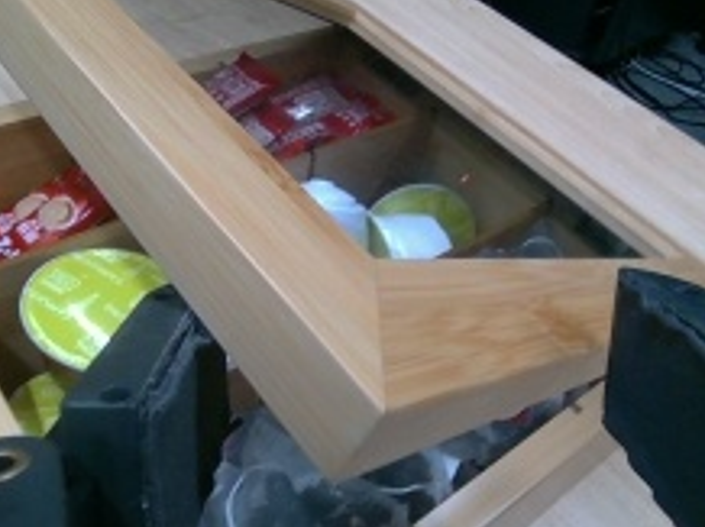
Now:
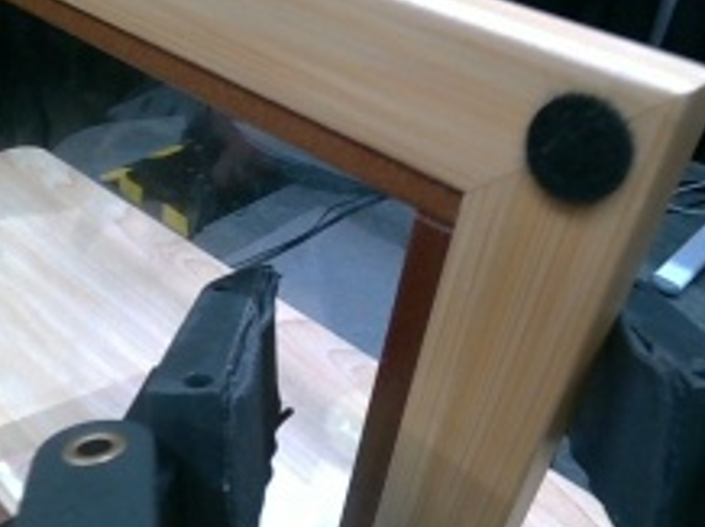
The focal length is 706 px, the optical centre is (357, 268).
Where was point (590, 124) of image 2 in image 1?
out of view
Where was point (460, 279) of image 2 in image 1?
out of view
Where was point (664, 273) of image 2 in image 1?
out of view
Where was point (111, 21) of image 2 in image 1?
out of view
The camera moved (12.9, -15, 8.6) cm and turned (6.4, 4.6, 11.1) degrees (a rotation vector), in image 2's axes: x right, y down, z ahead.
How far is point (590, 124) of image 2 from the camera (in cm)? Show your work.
In image 1: out of view, so can't triangulate
Estimated depth ~ 6.1 cm
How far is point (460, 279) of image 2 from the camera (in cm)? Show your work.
In image 1: out of view, so can't triangulate
Estimated depth ~ 7.4 cm
